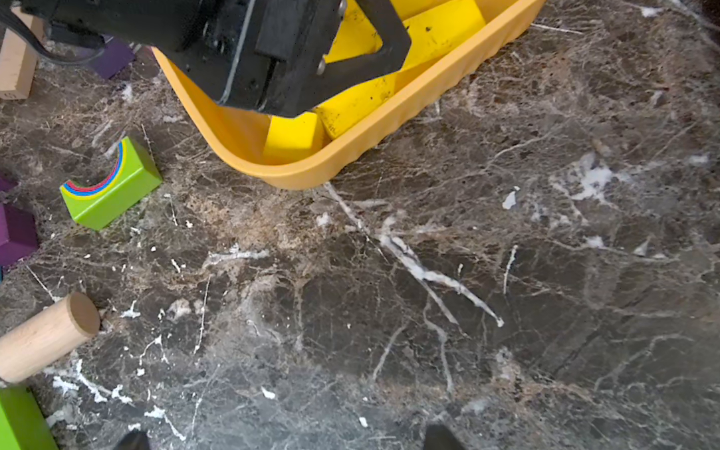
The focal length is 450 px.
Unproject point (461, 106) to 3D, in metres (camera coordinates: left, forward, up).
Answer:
(-0.063, 0.303, 0.073)

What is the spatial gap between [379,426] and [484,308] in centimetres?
8.6

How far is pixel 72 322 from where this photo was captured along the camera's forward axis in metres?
0.253

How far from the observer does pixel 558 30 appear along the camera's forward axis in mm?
311

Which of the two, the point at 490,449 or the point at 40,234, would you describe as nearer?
the point at 490,449

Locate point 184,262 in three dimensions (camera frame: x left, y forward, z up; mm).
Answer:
(119, 288, -23)

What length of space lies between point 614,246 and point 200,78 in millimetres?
243

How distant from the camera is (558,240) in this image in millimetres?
283

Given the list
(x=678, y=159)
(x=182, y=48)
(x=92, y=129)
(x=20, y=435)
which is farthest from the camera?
(x=92, y=129)

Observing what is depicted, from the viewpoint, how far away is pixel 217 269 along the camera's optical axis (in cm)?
28.7

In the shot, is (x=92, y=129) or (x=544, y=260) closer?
(x=544, y=260)

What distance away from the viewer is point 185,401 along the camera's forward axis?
0.886 ft

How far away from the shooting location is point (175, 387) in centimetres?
27.2

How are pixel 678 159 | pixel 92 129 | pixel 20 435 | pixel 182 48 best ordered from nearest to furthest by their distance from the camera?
pixel 182 48
pixel 20 435
pixel 678 159
pixel 92 129

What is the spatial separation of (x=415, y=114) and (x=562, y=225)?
106 mm

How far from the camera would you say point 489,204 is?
28.9 cm

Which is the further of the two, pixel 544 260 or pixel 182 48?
pixel 544 260

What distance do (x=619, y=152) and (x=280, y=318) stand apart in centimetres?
22.2

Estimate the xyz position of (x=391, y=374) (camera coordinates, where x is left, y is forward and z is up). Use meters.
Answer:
(-0.016, 0.270, -0.079)

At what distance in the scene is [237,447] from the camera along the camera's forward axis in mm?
264

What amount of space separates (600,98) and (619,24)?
0.050m

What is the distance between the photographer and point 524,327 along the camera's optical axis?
273 millimetres

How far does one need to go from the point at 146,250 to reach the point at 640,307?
0.974 feet
